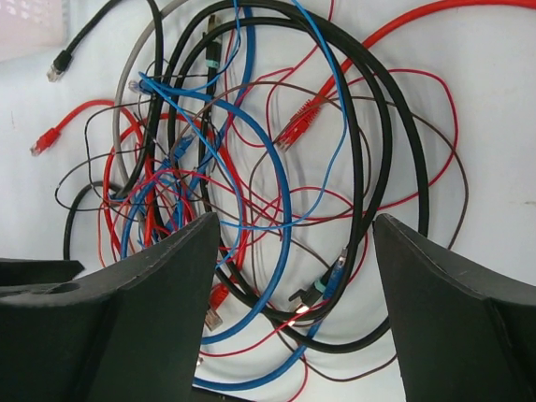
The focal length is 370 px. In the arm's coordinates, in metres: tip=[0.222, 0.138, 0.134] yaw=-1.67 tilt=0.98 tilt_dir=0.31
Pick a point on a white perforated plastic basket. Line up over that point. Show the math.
White perforated plastic basket: pixel (29, 11)
Where the gripper would land: (383, 200)
Gap right in the image ≈ -0.340 m
Gap up in the image ≈ 0.180 m
Image right, in the arm's axes = (cos(yaw), sin(yaw)) = (cos(-1.67), sin(-1.67)) = (-0.099, -0.995)
Image up, in the arm's axes = (-sin(yaw), cos(yaw)) = (0.995, -0.099)
Move = gap right × image right + gap up × image up = -0.340 × (-0.099, -0.995) + 0.180 × (0.995, -0.099) = (0.213, 0.320) m
Goal = tip + move = (0.222, 0.138) + (0.213, 0.320) = (0.435, 0.458) m
Distance to move = √(0.213² + 0.320²) = 0.384 m
Lined up before the move (within 0.02 m)? 0.384 ≥ 0.02, so no
